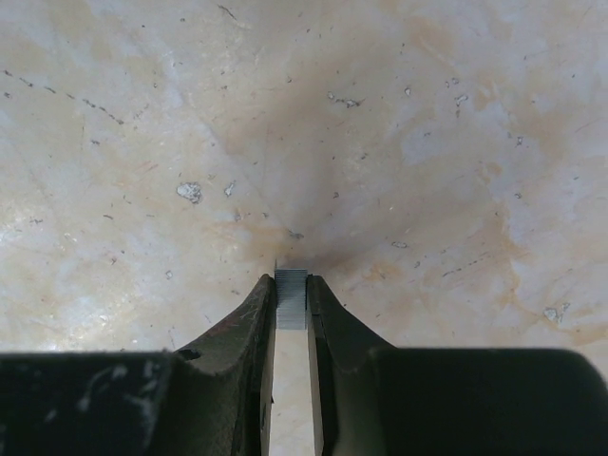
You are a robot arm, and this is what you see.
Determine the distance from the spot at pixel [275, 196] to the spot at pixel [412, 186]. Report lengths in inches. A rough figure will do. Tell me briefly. ~2 inches
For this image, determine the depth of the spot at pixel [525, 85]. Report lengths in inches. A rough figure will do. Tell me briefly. 5 inches or so.
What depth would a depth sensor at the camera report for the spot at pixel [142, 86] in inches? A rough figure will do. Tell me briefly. Depth: 5 inches.
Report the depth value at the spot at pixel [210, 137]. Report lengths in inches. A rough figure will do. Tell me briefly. Maybe 5 inches.
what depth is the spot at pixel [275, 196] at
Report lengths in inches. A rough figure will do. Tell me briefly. 6 inches.
